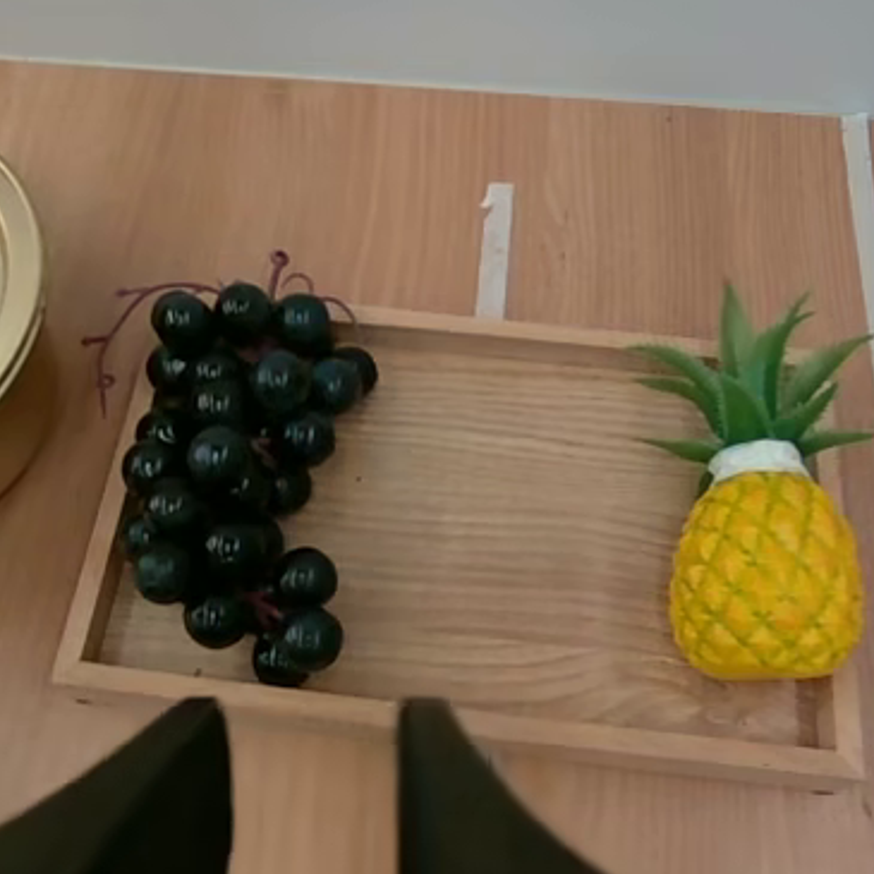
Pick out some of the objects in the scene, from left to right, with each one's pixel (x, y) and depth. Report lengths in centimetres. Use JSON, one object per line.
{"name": "black grape bunch", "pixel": [252, 384], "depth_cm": 31.5}
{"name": "wooden tray", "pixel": [496, 520], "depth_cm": 34.3}
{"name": "yellow toy pineapple", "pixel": [767, 580], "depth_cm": 27.2}

